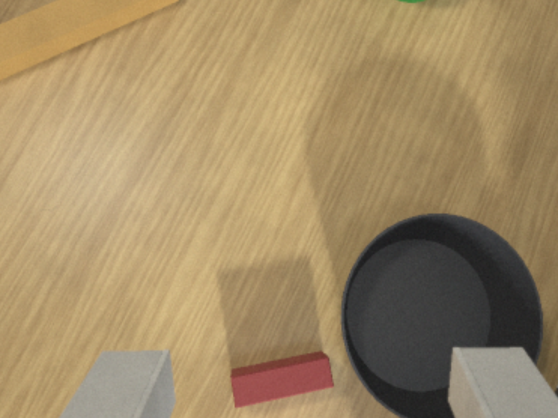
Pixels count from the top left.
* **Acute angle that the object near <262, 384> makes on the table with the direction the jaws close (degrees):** 10
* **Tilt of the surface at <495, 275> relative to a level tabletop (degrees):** 74
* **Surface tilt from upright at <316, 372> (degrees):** 90
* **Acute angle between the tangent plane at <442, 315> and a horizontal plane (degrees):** 0
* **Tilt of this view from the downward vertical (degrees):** 10
